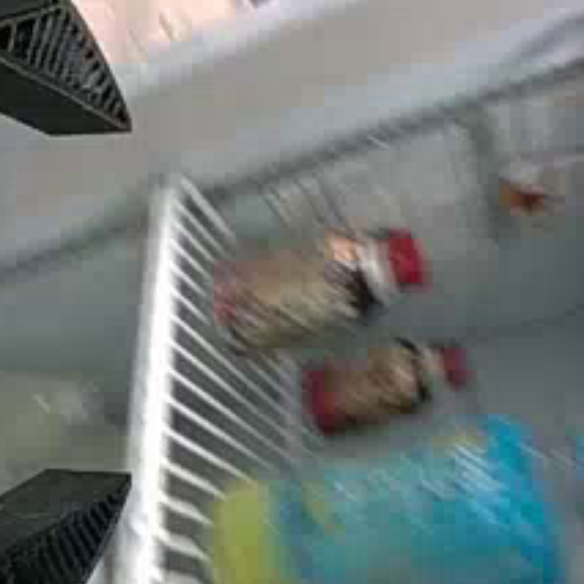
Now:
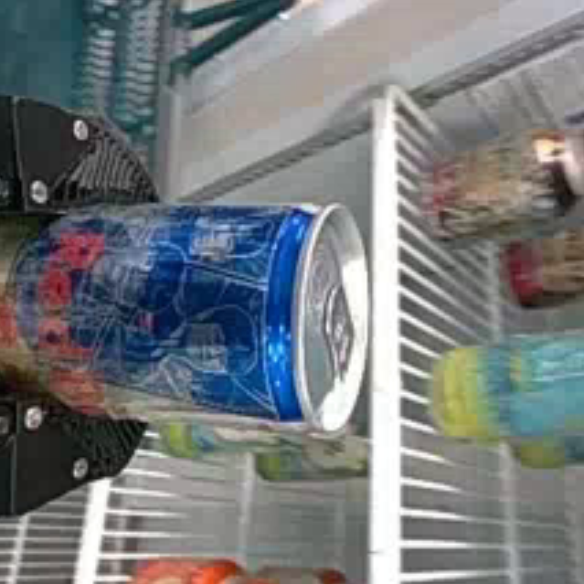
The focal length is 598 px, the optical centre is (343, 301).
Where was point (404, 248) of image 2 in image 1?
[185, 356]
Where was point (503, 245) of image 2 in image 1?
[302, 366]
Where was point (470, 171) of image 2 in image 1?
[263, 272]
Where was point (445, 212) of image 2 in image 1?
[235, 317]
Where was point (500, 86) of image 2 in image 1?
[295, 190]
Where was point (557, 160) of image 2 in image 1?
[359, 266]
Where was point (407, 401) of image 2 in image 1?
[177, 557]
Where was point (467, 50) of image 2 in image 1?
[264, 148]
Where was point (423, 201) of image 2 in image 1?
[211, 303]
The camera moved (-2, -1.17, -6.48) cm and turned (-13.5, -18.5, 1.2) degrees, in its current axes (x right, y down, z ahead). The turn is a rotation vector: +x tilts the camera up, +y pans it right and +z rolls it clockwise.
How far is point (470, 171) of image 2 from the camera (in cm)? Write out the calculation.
Match in image 1: (263, 272)
Lens distortion: small
Without the rotation = (263, 272) rotated by (13.5, 18.5, -1.2) degrees = (457, 124)
Shift in y = 124 - 171 = -47 px
Pixels from centre = 124 - 301 = -177 px
Depth = (focal length × move down - pixels from centre × move ahead) / shift = (598 × (-1.17) - (-177) × (-6.48)) / (-47) = (-699.66 - 1146.96) / (-47) = -1846.62 / (-47) = 39.3 cm
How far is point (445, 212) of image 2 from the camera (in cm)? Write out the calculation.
Match in image 1: (235, 317)
Lens distortion: small
Without the rotation = (235, 317) rotated by (13.5, 18.5, -1.2) degrees = (429, 174)
Shift in y = 174 - 212 = -38 px
Pixels from centre = 174 - 301 = -127 px
Depth = (focal length × move down - pixels from centre × move ahead) / shift = (598 × (-1.17) - (-127) × (-6.48)) / (-38) = (-699.66 - 822.96) / (-38) = -1522.62 / (-38) = 40.1 cm
